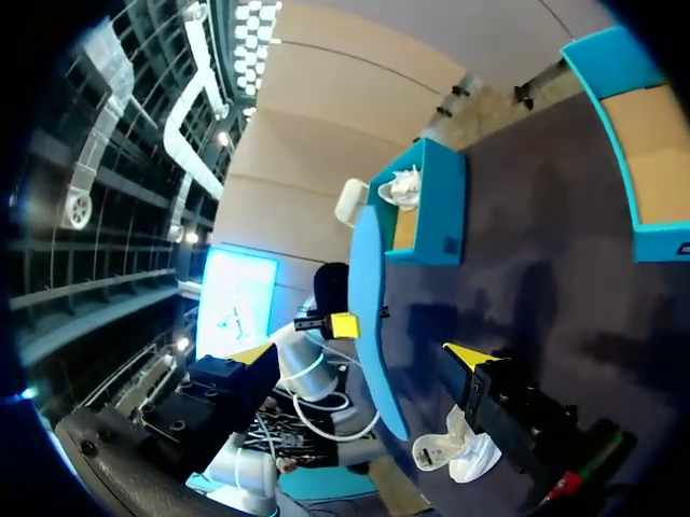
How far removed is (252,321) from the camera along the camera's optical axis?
5.650 feet

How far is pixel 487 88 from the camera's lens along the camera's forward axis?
128.4 centimetres

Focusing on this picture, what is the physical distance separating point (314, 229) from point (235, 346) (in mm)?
1285

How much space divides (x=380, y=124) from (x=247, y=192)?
1.523 metres

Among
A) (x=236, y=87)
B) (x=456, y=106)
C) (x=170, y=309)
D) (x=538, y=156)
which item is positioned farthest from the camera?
(x=170, y=309)

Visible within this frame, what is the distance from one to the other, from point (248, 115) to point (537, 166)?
611.0cm

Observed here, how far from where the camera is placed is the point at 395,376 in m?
0.669

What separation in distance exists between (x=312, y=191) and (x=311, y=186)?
4.4cm

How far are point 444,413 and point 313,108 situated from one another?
8.177ft

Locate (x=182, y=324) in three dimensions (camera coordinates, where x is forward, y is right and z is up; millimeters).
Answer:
(4337, -4528, -1525)

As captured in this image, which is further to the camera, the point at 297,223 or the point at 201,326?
the point at 297,223

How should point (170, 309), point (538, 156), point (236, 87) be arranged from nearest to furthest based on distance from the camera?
point (538, 156)
point (236, 87)
point (170, 309)

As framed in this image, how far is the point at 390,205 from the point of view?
0.850 m

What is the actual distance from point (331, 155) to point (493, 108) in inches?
62.17

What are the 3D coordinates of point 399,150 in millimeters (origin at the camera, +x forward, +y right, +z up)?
(2313, 441, 1298)

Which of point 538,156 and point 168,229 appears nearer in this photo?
point 538,156

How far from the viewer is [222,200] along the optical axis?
1.767 meters

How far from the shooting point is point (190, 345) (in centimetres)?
440.2

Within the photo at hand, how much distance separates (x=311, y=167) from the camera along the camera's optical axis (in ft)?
6.601

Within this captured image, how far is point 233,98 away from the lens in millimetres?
3704

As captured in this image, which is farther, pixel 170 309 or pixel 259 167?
pixel 170 309

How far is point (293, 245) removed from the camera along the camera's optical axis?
2040 mm

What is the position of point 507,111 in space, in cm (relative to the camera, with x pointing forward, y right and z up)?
(112.1, 108.1, 113.2)
